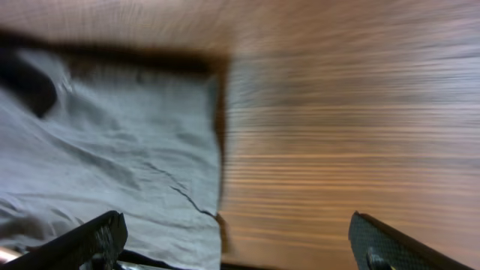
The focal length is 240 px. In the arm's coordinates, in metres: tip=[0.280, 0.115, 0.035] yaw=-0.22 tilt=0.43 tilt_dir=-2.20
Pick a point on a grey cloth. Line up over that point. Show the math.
Grey cloth: pixel (117, 153)
Spot straight below the gripper: (255, 133)
Gap right in the image: about -0.094 m
Gap up in the image: about -0.038 m
Image right, in the arm's axes = (cos(yaw), sin(yaw)) = (cos(-0.22), sin(-0.22)) = (0.976, -0.218)
Image up, in the arm's axes = (-sin(yaw), cos(yaw)) = (0.218, 0.976)
Move = gap right * image right + gap up * image up = -0.094 * (0.976, -0.218) + (-0.038) * (0.218, 0.976) = (-0.100, -0.017) m
New position = tip + move = (0.280, 0.115) + (-0.100, -0.017) = (0.180, 0.098) m
Length of the move = sqrt((-0.100)^2 + (-0.017)^2) = 0.101 m
Lined up already (within 0.02 m)? 0.101 >= 0.02, so no
